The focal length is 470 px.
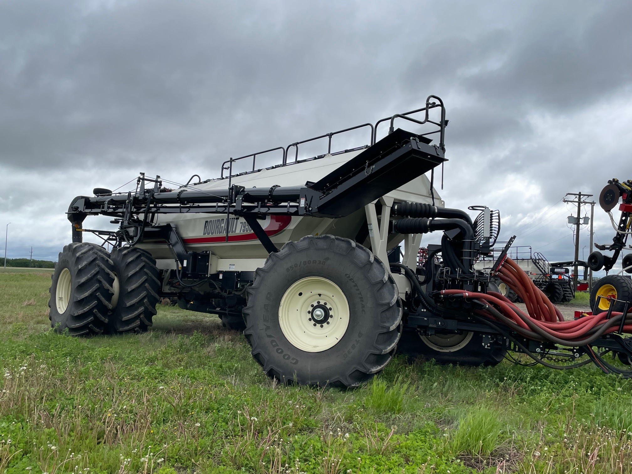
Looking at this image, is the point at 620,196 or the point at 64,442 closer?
the point at 64,442

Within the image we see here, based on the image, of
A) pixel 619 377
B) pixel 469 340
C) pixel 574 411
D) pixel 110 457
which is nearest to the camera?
pixel 110 457

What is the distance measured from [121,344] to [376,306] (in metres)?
4.23

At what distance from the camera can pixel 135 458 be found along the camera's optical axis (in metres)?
2.80

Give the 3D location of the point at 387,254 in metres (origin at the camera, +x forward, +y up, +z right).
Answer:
(6.11, -0.23, 0.93)

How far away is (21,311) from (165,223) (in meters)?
4.35

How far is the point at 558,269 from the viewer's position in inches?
860

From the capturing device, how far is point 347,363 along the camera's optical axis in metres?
4.57

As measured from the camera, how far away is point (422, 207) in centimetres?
602

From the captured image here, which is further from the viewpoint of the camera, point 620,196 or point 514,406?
point 620,196

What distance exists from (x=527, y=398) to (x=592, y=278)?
2520 centimetres

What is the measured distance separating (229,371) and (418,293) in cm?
240

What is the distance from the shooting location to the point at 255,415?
3.54 m

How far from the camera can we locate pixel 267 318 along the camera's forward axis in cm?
507

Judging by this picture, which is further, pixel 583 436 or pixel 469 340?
pixel 469 340

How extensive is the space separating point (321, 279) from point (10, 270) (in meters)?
59.3

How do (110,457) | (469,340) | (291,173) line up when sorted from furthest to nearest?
(291,173)
(469,340)
(110,457)

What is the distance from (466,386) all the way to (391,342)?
41.4 inches

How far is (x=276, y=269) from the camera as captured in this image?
5.17 meters

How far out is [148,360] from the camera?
5508 mm

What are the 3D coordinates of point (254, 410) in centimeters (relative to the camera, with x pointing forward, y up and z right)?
(359, -134, -48)

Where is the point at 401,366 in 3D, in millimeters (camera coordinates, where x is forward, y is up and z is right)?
(5711, -1591, 1045)

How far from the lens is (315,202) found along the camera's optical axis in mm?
5680
